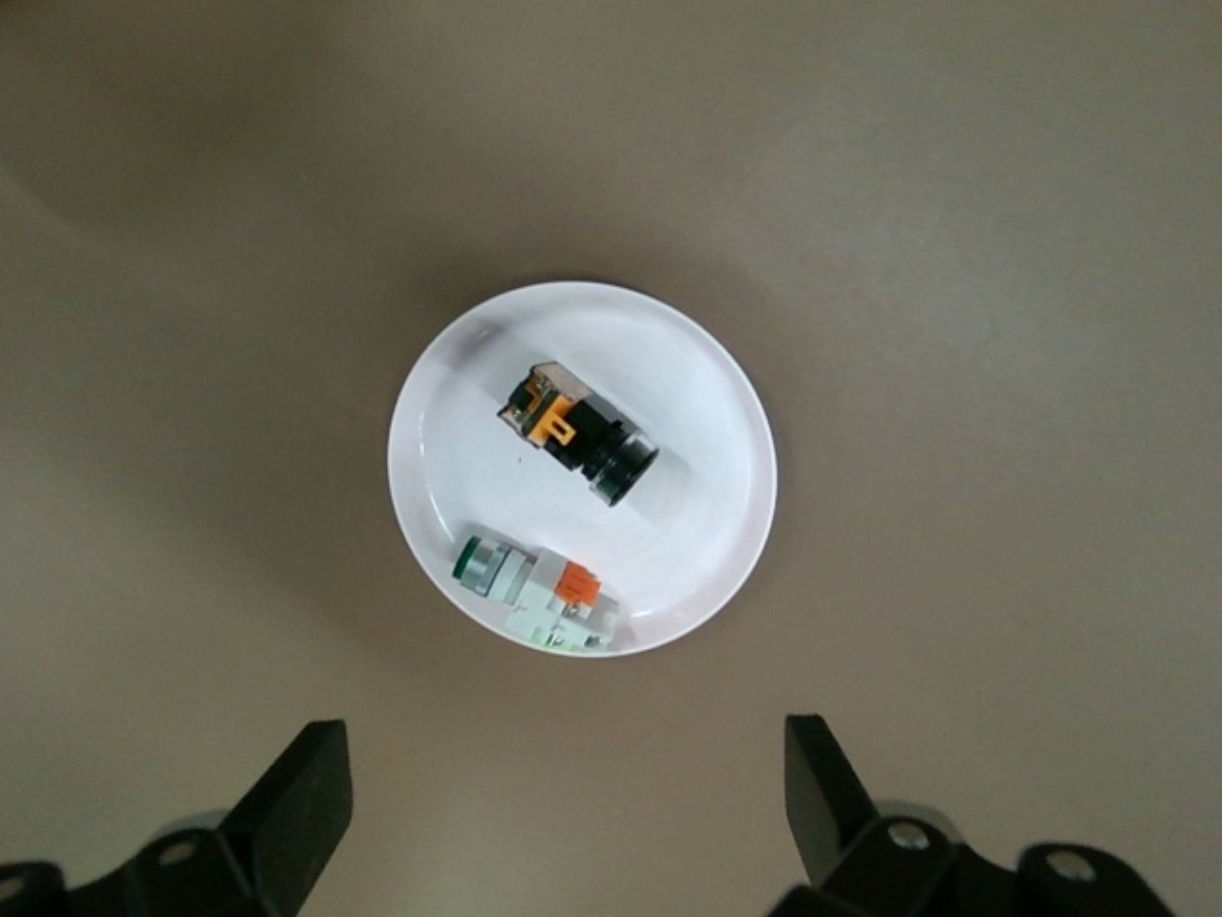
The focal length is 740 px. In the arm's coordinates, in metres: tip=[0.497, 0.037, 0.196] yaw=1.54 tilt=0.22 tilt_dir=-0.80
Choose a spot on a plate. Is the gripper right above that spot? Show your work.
Plate: pixel (673, 553)
Spot straight below the gripper: (651, 475)
Error right in the image ≈ 0.011 m
Error up in the image ≈ -0.040 m
Image right, in the arm's axes = (cos(yaw), sin(yaw)) = (cos(1.54), sin(1.54)) = (0.031, 1.000)
Image up, in the arm's axes = (-sin(yaw), cos(yaw)) = (-1.000, 0.031)
Move = error right × image right + error up × image up = 0.011 × (0.031, 1.000) + (-0.040) × (-1.000, 0.031) = (0.040, 0.010) m
Target = tip + move = (0.497, 0.037) + (0.040, 0.010) = (0.537, 0.047) m
Distance to move = √(0.040² + 0.010²) = 0.041 m
Lined up (within 0.02 m)? 0.041 ≥ 0.02, so no
